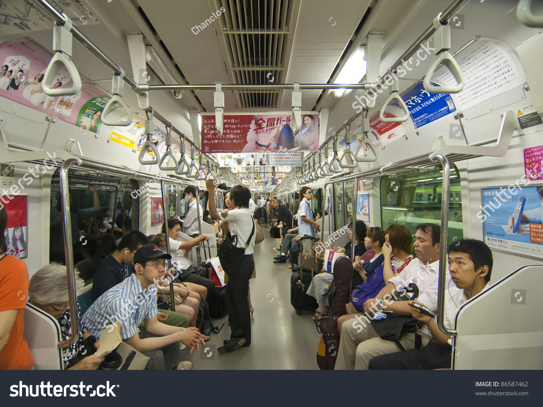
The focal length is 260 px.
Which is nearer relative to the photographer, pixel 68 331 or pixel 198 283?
pixel 68 331

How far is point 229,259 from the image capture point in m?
3.31

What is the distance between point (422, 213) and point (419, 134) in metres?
1.15

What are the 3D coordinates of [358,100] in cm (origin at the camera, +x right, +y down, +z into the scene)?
(143, -169, 437)

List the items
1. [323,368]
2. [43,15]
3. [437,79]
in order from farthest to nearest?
[437,79] > [323,368] > [43,15]

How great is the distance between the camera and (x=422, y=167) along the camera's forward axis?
2.31 m

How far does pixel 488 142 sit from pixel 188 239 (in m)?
4.21

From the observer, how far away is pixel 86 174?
11.0 feet

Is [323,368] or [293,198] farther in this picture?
[293,198]

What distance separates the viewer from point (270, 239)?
519 inches

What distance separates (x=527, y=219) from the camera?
2191 mm

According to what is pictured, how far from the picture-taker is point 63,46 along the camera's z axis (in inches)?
62.7

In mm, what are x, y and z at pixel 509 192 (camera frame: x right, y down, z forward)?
(2062, -92, 2316)

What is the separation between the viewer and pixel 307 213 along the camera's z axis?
595 cm

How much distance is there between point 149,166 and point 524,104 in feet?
18.7

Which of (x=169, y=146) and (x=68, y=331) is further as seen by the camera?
(x=169, y=146)

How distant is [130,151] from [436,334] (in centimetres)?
506

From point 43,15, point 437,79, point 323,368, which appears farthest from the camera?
point 437,79

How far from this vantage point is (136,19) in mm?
2556

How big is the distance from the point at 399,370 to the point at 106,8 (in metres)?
3.78

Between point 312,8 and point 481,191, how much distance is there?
7.76 feet

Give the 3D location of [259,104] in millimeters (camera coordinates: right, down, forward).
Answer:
(-242, -1938, 5169)

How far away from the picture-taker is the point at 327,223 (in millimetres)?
6492
